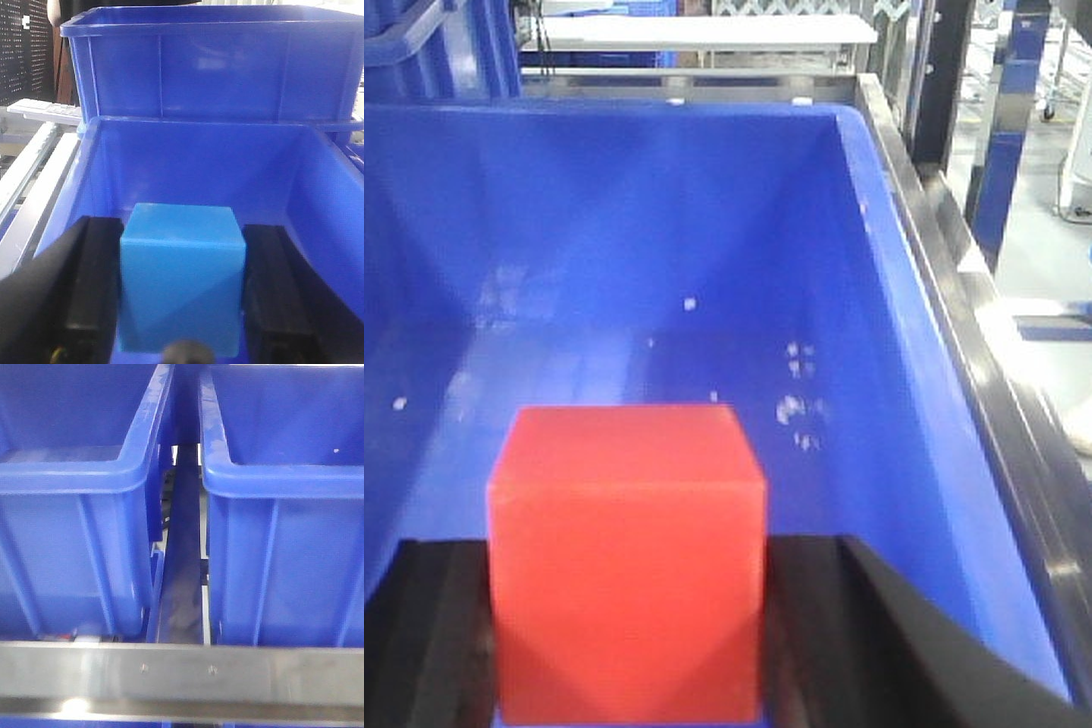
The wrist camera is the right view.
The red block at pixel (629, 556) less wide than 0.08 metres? Yes
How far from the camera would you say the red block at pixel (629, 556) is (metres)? 0.10
